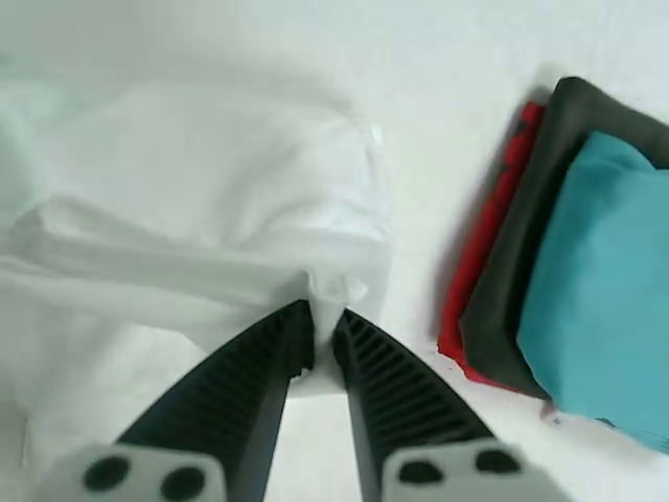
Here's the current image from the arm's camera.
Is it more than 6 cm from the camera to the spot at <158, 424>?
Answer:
Yes.
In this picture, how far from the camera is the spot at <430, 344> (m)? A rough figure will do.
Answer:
It's roughly 0.26 m from the lens.
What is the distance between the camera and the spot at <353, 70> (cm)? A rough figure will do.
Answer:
Depth: 24 cm.
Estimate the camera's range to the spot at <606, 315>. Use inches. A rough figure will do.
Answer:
The spot at <606, 315> sits about 8 in away.
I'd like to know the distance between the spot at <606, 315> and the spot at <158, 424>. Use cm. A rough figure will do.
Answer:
Roughly 19 cm.
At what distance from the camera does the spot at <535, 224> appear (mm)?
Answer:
It's roughly 225 mm from the lens.
